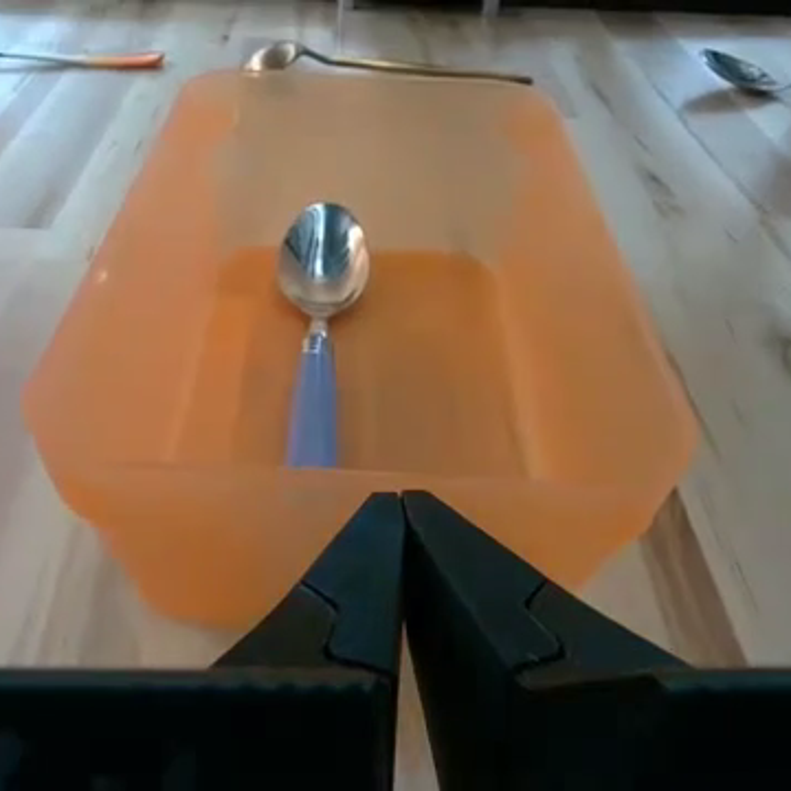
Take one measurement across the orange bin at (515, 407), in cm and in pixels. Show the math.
True size ≈ 13.2 cm
Edge pixels: (36, 372), (638, 300)
Apparent size = √((638 - 36)² + (372 - 300)²) = 606 px
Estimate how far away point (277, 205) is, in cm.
28.4
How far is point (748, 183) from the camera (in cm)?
34.7
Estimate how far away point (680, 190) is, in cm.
34.0
